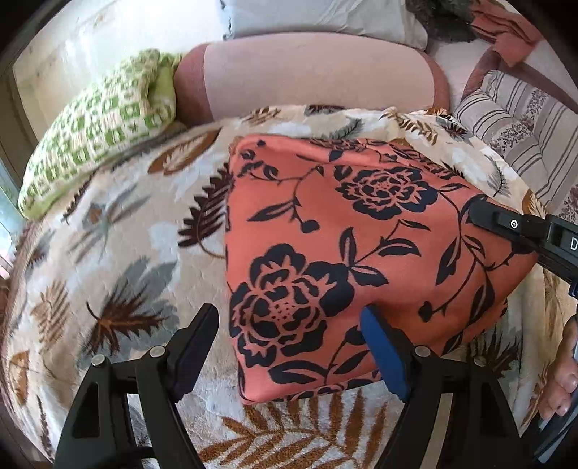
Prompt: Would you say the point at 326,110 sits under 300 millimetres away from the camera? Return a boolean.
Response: False

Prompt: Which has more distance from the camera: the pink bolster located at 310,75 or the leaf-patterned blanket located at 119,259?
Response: The pink bolster

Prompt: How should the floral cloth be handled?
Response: Grip it gently by an edge or fold and avoid pulling hard, so it doesn't stretch or tear.

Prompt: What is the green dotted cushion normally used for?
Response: It is normally used to support or rest the head or body.

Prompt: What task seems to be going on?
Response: Handling or folding cloth

